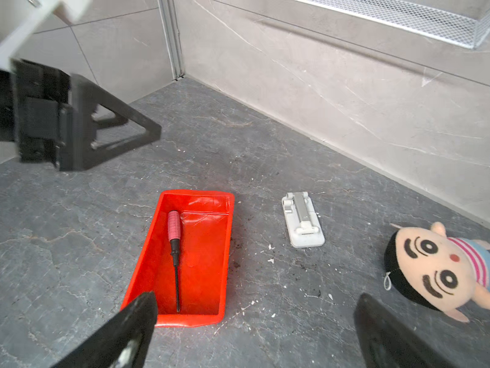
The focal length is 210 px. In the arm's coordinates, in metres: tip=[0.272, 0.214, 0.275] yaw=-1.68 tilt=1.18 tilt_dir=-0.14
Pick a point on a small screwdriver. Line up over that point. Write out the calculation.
Small screwdriver: at (175, 251)
Going straight down, the gripper lands at: (239, 349)
Gap right in the image ≈ -0.116 m
Gap up in the image ≈ 0.126 m
Image right, in the arm's axes = (cos(yaw), sin(yaw)) = (cos(-1.68), sin(-1.68)) = (-0.109, -0.994)
Image up, in the arm's axes = (-sin(yaw), cos(yaw)) = (0.994, -0.109)
Move = gap right × image right + gap up × image up = -0.116 × (-0.109, -0.994) + 0.126 × (0.994, -0.109) = (0.138, 0.102) m
New position = tip + move = (0.272, 0.214) + (0.138, 0.102) = (0.410, 0.316) m
Distance to move = √(0.138² + 0.102²) = 0.172 m
Already lined up (within 0.02 m)? 0.172 ≥ 0.02, so no
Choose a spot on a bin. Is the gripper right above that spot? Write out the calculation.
Bin: at (143, 254)
Going straight down, the gripper lands at: (239, 349)
Gap right in the image ≈ -0.150 m
Gap up in the image ≈ 0.103 m
Image right, in the arm's axes = (cos(yaw), sin(yaw)) = (cos(-1.68), sin(-1.68)) = (-0.109, -0.994)
Image up, in the arm's axes = (-sin(yaw), cos(yaw)) = (0.994, -0.109)
Move = gap right × image right + gap up × image up = -0.150 × (-0.109, -0.994) + 0.103 × (0.994, -0.109) = (0.119, 0.138) m
New position = tip + move = (0.272, 0.214) + (0.119, 0.138) = (0.391, 0.352) m
Distance to move = √(0.119² + 0.138²) = 0.182 m
Lined up (within 0.02 m)? 0.182 ≥ 0.02, so no
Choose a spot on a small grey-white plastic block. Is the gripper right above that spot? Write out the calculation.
Small grey-white plastic block: at (303, 223)
Going straight down, the gripper lands at: (239, 349)
Gap right in the image ≈ 0.111 m
Gap up in the image ≈ 0.179 m
Image right, in the arm's axes = (cos(yaw), sin(yaw)) = (cos(-1.68), sin(-1.68)) = (-0.109, -0.994)
Image up, in the arm's axes = (-sin(yaw), cos(yaw)) = (0.994, -0.109)
Move = gap right × image right + gap up × image up = 0.111 × (-0.109, -0.994) + 0.179 × (0.994, -0.109) = (0.166, -0.130) m
New position = tip + move = (0.272, 0.214) + (0.166, -0.130) = (0.438, 0.084) m
Distance to move = √(0.166² + (-0.130)²) = 0.211 m
Lined up (within 0.02 m)? 0.211 ≥ 0.02, so no
